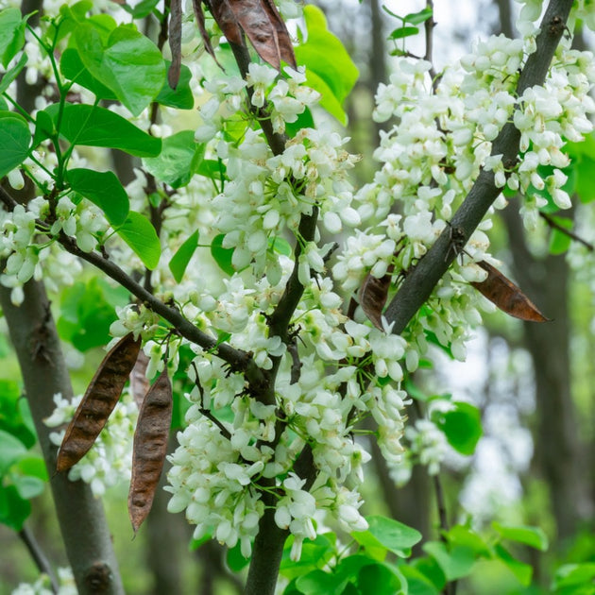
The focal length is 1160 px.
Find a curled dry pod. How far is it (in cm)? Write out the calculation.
Location: (149, 449)
Opposite edges: (134, 532), (166, 367)
Size in the image = √((166 - 134)² + (532 - 367)²) = 168 px
Real size ≈ 8.3 cm
Depth = focal length · real size / size in the image = 1160 · 8.3 / 168 = 57.3 cm
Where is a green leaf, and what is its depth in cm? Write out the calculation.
Location: (103, 129)
Opposite edges: (45, 110), (161, 148)
Size in the image = √((161 - 45)² + (148 - 110)²) = 122 px
Real size ≈ 5.9 cm
Depth = focal length · real size / size in the image = 1160 · 5.9 / 122 = 56.1 cm
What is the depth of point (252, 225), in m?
0.554
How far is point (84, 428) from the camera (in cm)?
58.8
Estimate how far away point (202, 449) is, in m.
0.591
